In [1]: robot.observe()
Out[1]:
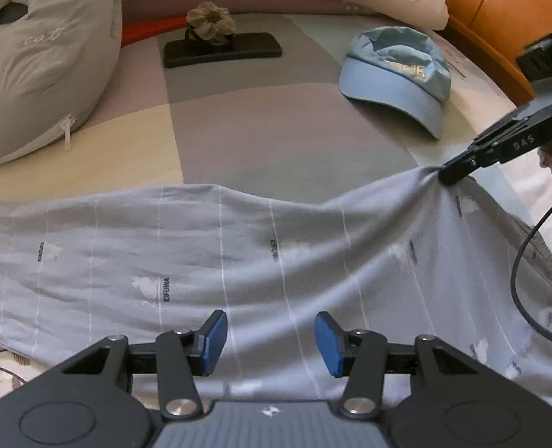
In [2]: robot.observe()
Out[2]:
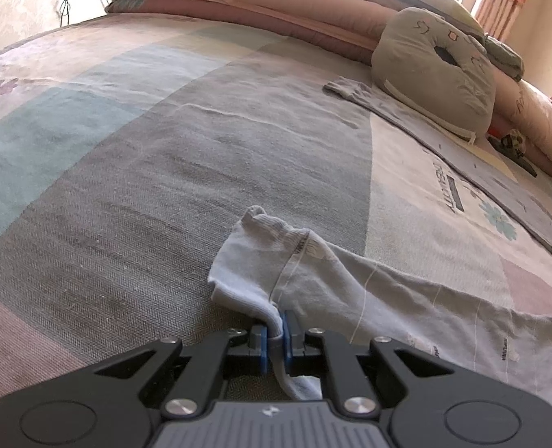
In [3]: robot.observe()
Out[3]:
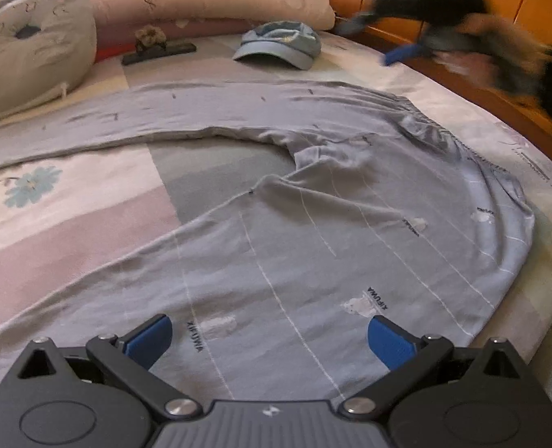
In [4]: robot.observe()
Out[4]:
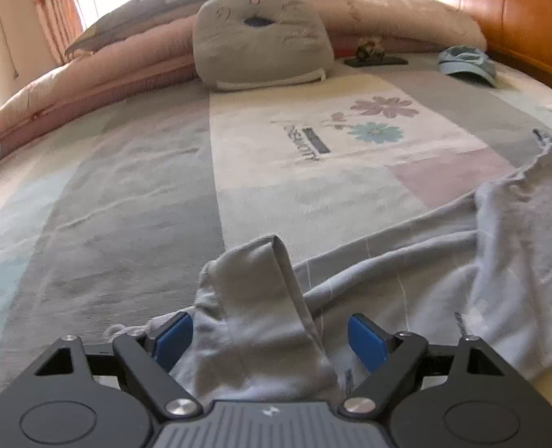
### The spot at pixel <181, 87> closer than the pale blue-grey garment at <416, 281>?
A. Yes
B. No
B

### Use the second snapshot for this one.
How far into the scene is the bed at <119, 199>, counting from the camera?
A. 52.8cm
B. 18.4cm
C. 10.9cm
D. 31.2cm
B

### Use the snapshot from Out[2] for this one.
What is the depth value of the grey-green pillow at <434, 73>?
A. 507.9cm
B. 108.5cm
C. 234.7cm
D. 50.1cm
D

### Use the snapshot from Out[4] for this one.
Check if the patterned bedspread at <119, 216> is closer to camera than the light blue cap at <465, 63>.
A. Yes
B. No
A

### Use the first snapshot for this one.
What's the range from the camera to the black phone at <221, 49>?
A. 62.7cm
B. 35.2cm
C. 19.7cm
B

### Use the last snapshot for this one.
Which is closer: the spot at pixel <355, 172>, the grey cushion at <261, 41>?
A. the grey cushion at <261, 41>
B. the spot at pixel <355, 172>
B

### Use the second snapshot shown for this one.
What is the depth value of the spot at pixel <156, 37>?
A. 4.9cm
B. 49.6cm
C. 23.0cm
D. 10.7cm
B

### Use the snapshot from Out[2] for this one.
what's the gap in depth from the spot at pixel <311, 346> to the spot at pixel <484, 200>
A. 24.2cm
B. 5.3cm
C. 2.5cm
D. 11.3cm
A

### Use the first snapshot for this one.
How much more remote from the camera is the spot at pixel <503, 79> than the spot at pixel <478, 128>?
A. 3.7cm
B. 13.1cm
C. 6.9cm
B

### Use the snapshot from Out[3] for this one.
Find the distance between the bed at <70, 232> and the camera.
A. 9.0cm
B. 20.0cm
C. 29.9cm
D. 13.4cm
B

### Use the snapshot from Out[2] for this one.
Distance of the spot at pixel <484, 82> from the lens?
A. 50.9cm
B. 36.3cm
A

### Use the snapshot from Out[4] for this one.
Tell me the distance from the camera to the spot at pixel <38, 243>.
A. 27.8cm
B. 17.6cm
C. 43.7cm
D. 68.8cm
A

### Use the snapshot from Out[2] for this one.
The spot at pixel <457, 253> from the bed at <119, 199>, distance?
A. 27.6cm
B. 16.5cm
A

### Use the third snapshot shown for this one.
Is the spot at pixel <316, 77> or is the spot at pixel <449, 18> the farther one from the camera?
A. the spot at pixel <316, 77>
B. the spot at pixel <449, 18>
A

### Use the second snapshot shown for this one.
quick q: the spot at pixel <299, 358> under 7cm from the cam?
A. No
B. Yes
A

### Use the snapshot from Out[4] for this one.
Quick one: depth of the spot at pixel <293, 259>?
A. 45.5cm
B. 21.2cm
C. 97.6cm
B

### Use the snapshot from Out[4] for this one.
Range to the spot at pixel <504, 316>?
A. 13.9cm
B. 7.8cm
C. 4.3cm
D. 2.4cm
A

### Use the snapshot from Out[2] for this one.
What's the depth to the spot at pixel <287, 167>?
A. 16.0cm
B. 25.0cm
B

